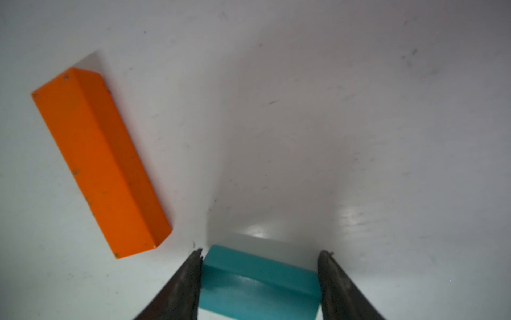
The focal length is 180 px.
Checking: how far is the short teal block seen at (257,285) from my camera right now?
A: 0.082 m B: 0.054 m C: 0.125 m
A
